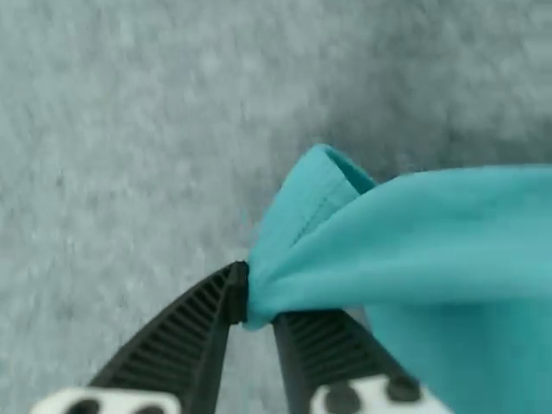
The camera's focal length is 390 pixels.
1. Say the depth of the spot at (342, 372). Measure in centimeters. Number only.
8.7
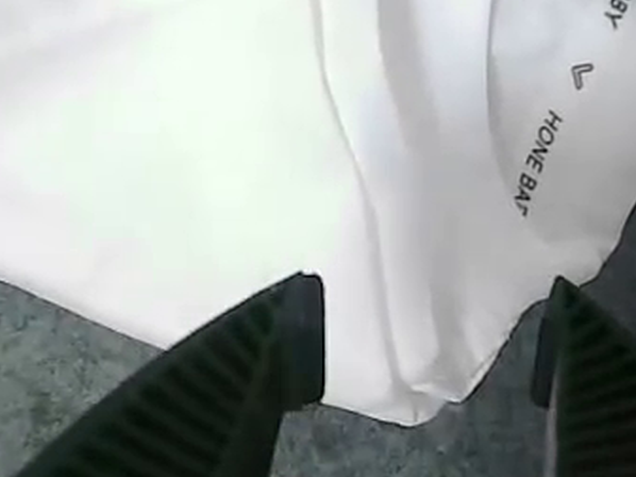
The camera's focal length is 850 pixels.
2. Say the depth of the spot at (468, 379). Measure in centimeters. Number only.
19.8
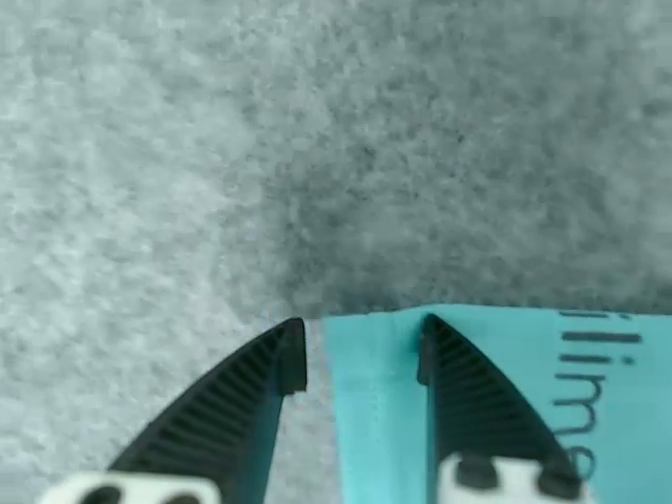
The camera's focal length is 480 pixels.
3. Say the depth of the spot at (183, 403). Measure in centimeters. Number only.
9.8
